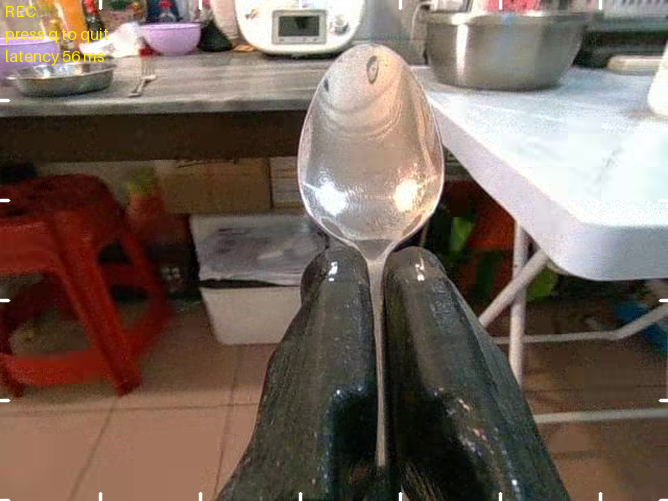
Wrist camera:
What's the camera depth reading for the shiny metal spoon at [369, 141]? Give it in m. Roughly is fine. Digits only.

0.12

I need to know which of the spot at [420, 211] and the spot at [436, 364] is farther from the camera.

spot at [420, 211]

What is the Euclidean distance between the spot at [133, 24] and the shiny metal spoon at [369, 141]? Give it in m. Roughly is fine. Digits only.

1.18

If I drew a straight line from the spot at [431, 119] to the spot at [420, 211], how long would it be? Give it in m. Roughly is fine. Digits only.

0.03

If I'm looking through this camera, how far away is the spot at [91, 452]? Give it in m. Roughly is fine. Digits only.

0.93

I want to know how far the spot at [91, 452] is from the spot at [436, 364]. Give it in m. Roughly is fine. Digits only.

1.12

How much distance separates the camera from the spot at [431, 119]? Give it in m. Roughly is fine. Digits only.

0.12

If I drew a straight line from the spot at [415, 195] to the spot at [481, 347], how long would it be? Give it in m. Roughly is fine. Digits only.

0.06

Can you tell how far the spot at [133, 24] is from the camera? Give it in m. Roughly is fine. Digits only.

1.05

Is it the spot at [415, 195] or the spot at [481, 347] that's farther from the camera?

spot at [415, 195]

